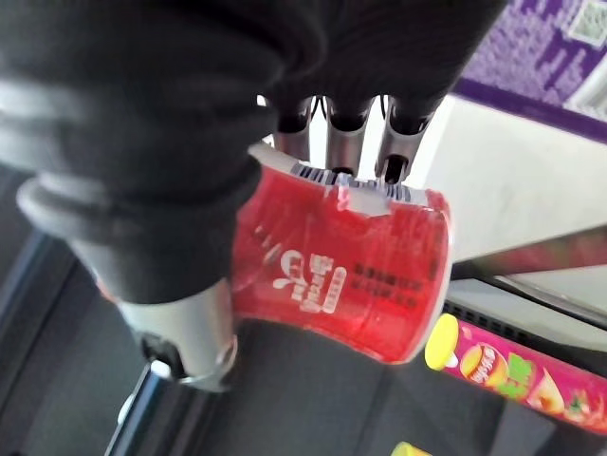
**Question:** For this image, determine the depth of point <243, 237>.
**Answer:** 92 mm

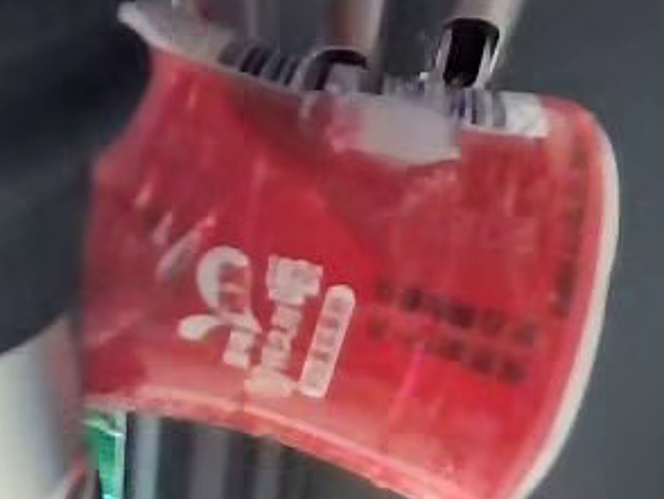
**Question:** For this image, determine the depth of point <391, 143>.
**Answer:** 95 mm

